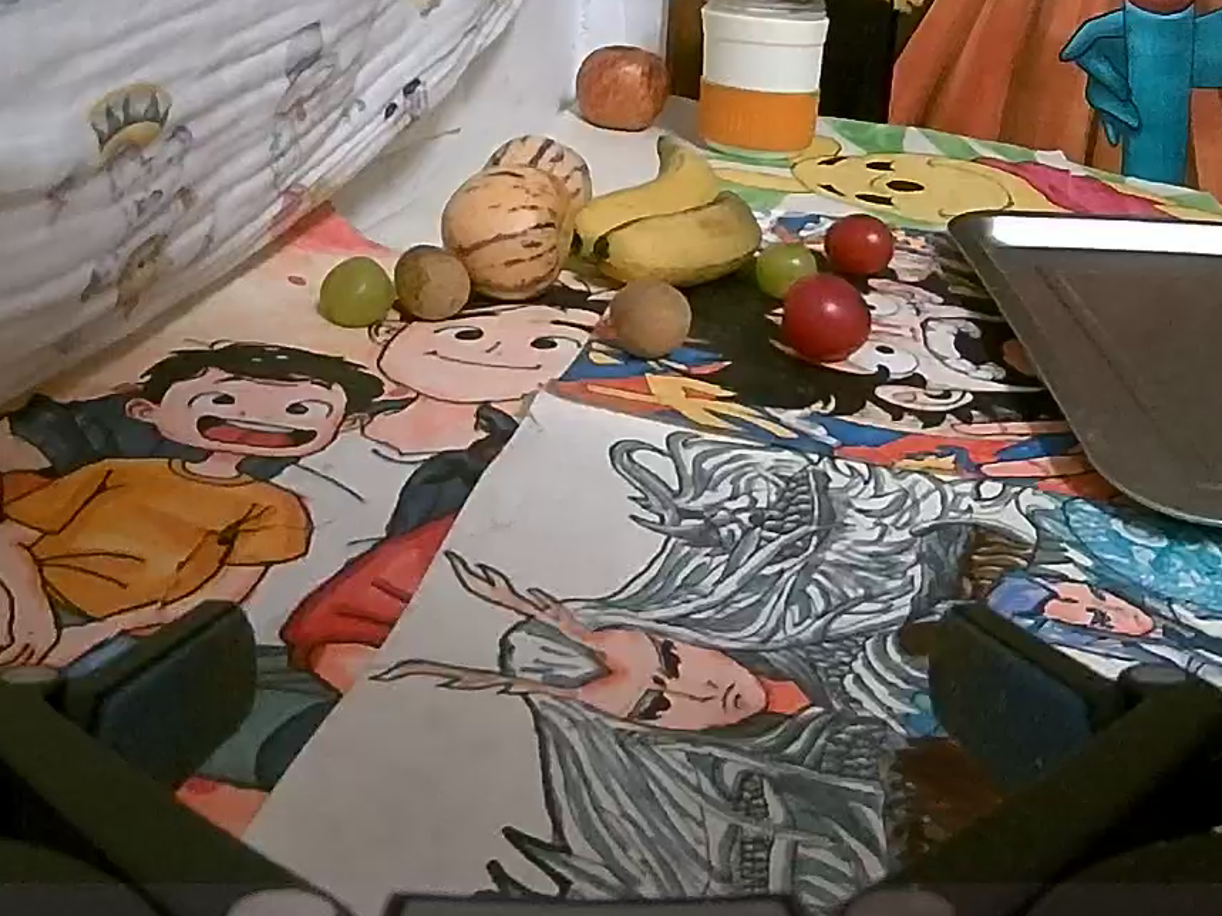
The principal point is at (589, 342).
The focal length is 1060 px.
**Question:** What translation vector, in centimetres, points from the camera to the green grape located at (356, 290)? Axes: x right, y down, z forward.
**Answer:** (-8.5, -2.3, 37.4)

